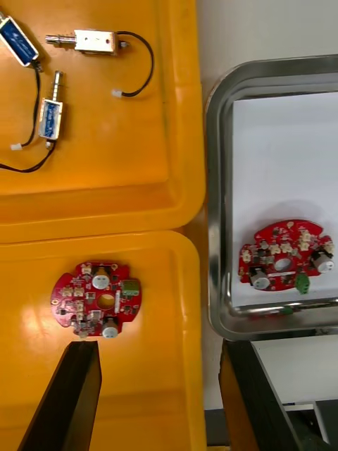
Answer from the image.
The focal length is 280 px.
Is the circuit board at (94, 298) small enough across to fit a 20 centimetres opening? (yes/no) Yes.
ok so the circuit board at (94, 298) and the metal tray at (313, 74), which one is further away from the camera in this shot The circuit board.
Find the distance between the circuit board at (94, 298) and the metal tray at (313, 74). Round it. 27 centimetres.
